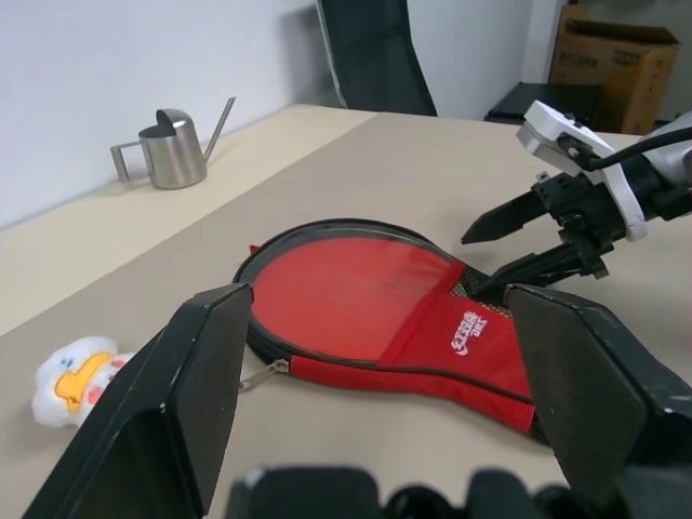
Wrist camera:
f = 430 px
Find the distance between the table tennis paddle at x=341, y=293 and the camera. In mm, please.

The table tennis paddle at x=341, y=293 sits about 345 millimeters away.

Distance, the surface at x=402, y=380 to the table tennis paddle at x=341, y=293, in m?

About 0.103 meters, straight-line.

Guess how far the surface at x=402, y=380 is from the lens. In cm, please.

Estimated at 26.3 centimeters.

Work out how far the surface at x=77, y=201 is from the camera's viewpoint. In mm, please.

Maybe 587 millimeters.

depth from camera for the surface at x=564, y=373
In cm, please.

Maybe 7.9 centimeters.

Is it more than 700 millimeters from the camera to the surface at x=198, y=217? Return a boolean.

false

